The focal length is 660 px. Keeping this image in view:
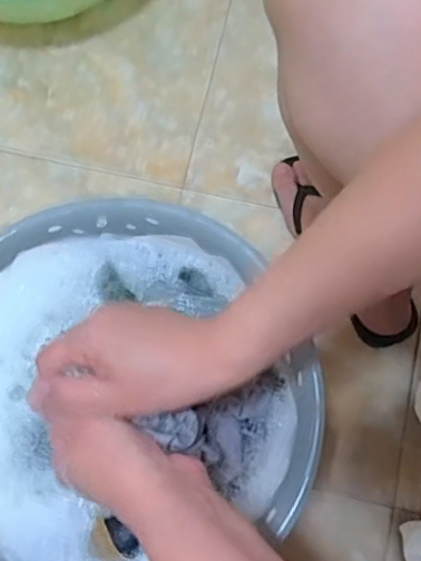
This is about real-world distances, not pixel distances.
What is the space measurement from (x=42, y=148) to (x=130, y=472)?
0.48m

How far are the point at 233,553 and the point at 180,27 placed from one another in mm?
630

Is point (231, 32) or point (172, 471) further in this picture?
point (231, 32)

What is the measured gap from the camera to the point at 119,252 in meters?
0.50

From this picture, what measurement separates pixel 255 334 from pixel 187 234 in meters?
0.16

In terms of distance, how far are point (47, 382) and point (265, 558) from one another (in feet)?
0.52

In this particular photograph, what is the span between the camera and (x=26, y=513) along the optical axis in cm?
45.7

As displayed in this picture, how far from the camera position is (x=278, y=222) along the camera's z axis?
0.72 meters

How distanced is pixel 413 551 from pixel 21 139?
560 millimetres

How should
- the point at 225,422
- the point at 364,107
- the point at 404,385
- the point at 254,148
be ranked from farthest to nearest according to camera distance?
the point at 254,148
the point at 404,385
the point at 225,422
the point at 364,107

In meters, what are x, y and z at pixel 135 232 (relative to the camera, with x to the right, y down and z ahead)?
(-0.058, -0.038, 0.502)

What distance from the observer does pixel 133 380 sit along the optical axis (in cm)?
36.7

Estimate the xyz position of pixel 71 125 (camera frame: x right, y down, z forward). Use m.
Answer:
(-0.156, -0.175, 0.730)

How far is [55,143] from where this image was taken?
72.6cm

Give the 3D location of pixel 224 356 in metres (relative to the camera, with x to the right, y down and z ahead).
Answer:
(0.007, 0.041, 0.358)

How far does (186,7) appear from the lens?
781 millimetres

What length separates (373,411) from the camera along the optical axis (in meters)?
0.67

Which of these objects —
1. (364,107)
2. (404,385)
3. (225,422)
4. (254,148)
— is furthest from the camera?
(254,148)

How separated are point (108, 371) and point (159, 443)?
0.169ft

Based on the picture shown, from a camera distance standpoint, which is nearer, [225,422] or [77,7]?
[225,422]

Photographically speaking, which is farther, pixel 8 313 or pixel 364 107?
pixel 8 313

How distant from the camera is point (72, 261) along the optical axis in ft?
1.64

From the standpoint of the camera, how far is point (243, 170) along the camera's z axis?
0.73m
